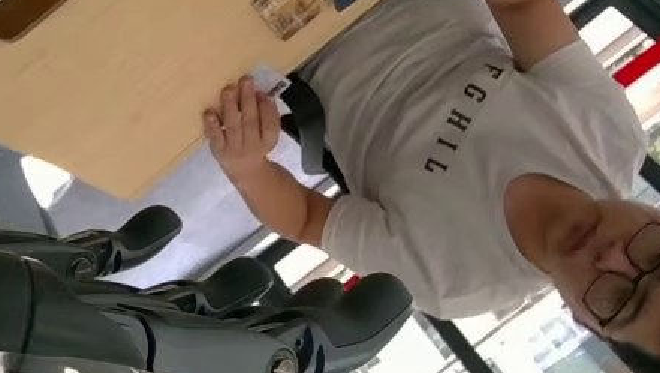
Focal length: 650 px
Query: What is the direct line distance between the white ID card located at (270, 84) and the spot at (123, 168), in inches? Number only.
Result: 7.9
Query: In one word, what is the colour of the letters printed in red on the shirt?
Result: Black
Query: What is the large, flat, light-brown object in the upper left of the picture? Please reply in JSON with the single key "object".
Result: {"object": "table"}
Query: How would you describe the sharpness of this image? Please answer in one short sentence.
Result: The image is somewhat soft and slightly blurred.
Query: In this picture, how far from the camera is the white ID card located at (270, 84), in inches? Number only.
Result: 30.1
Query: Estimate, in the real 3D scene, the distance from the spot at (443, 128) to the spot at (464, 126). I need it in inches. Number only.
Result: 1.2
